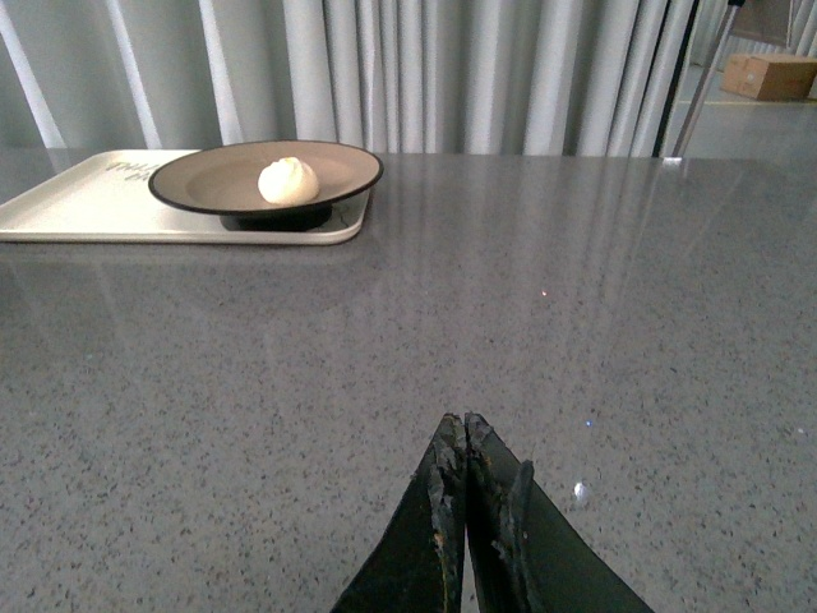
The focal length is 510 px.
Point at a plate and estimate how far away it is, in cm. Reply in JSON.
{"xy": [213, 181], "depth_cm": 53.1}
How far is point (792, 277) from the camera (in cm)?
42.9
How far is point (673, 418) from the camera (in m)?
0.287
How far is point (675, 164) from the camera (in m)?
0.685
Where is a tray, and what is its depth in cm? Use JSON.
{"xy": [100, 201], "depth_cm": 56.4}
